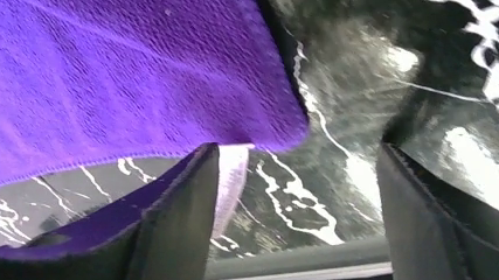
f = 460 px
Query: what's the side-to-side gap from the fingers to the purple cloth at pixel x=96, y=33
I need it in cm. Number only. Count left as positive.
Result: 6.3
Query: Along the approach direction, how far must the gripper still advance to reach the purple cloth (cm)? Number only.
Result: 2.6
